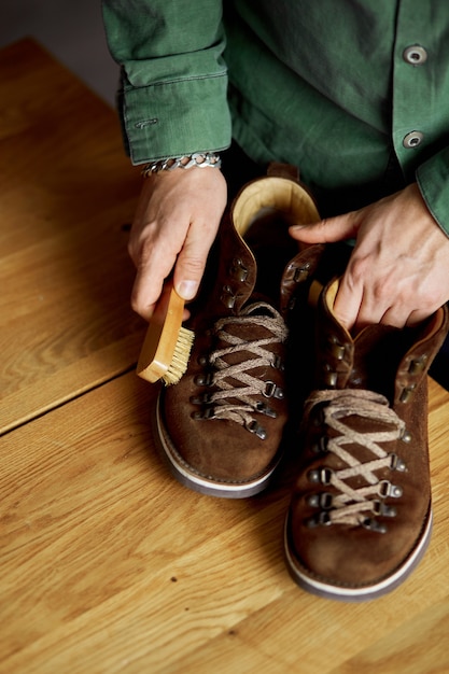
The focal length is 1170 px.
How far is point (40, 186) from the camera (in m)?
1.35
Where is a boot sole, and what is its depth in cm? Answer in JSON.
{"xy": [360, 590], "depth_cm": 94.2}
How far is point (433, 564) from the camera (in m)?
1.00
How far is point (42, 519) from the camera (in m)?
1.03
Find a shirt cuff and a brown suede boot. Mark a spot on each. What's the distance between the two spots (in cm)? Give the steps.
Shirt cuff: at (176, 117), depth ≈ 109.1 cm
Brown suede boot: at (241, 347), depth ≈ 104.0 cm
Difference in the image plane ≈ 22.3 cm
Depth difference = 109.1 - 104.0 = 5.1 cm
Distance = √(difference in the image plane² + depth difference²) = √(22.3² + 5.1²) = 22.9 cm
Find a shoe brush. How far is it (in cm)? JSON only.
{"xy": [166, 342], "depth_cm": 103.7}
